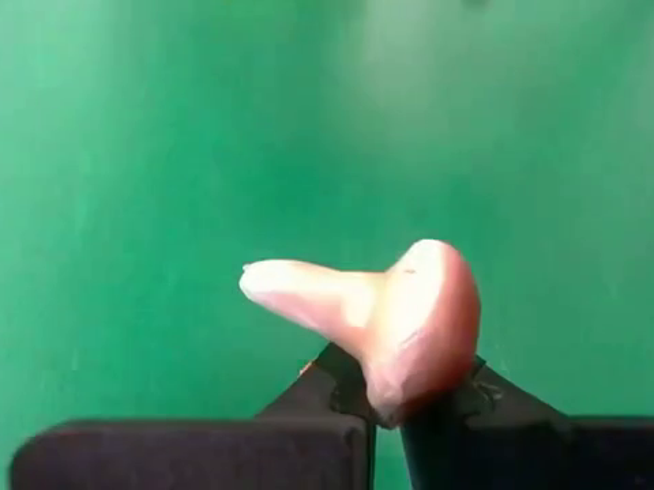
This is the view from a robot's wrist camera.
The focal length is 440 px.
When the point at [602, 97] and the point at [526, 279] are compared by distance to the camera, the closer is the point at [526, 279].
The point at [548, 238] is at a depth of 6.7 inches.
The point at [463, 119] and the point at [183, 289] differ in depth, and the closer of them is the point at [183, 289].
In camera coordinates, the point at [562, 33] has a depth of 8.3 inches.
distance from the point at [438, 455] to the point at [526, 279] is roughly 4.6 inches
